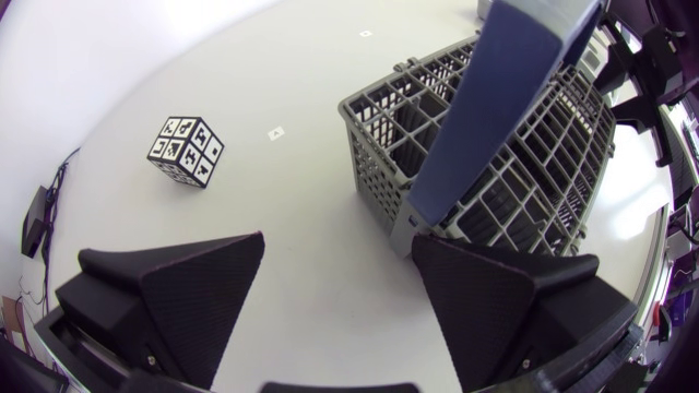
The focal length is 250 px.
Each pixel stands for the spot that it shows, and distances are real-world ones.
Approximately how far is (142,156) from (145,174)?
4.3 centimetres

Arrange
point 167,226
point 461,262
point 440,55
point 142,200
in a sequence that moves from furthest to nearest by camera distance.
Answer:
point 142,200 > point 167,226 > point 440,55 > point 461,262

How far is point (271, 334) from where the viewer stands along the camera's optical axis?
0.19 meters

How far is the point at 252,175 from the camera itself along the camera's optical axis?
10.33 inches

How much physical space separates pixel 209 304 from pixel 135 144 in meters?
0.42

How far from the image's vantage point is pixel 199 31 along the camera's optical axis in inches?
16.66

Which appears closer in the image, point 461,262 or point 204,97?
point 461,262

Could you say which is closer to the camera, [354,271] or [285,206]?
[354,271]

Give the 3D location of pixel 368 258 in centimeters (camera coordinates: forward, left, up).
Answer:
(21.1, -2.6, -7.1)

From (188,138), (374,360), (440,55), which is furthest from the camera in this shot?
(188,138)

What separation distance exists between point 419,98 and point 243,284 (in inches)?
5.29

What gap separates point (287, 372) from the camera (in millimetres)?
169

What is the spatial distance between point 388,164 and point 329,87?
0.22 m

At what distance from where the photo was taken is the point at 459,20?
1.221 feet

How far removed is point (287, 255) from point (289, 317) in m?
0.06

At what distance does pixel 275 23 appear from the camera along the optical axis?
0.42 meters

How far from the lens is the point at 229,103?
1.055 feet

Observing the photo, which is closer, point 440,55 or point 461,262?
point 461,262

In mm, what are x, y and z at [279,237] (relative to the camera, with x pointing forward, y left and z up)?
(228, 58, -57)

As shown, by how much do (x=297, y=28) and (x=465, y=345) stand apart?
485mm

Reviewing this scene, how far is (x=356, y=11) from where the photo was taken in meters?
0.40

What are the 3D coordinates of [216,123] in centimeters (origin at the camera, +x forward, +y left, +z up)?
(30.7, 16.9, 7.5)

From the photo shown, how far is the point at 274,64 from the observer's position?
0.35 meters
